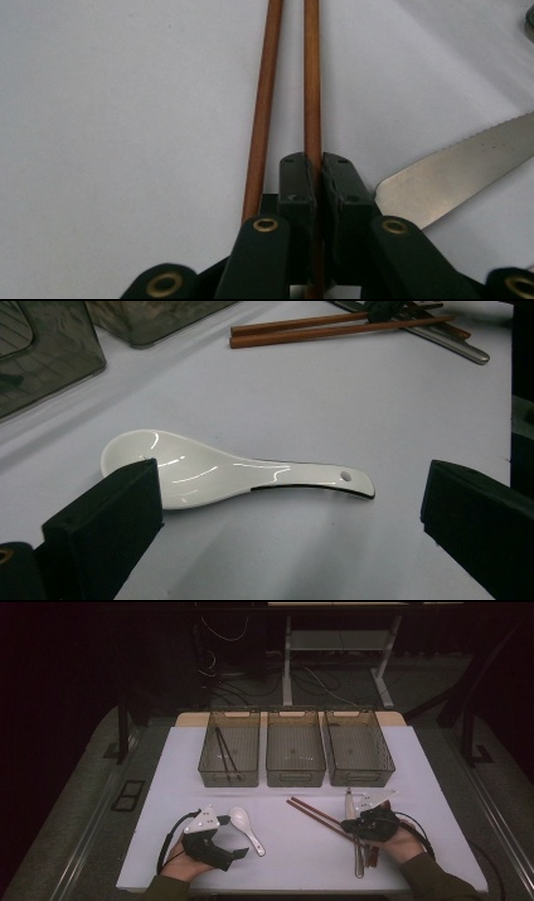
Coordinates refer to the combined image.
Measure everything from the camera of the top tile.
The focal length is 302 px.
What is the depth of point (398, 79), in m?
0.128
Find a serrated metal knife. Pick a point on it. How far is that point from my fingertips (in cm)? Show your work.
Where the fingertips would meet: at (306, 178), depth ≈ 11.2 cm
Serrated metal knife: at (473, 161), depth ≈ 10.9 cm
Ahead = object depth - fingertip depth = 10.9 - 11.2 = -0.3 cm
Right of the fingertips ≈ 6.0 cm
Down from the fingertips ≈ -0.6 cm
Distance = sqrt(ahead^2 + right^2 + down^2) = sqrt((-0.3)^2 + 6.0^2 + (-0.6)^2) = 6.0 cm
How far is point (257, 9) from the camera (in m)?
0.147
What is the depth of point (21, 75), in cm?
13.9
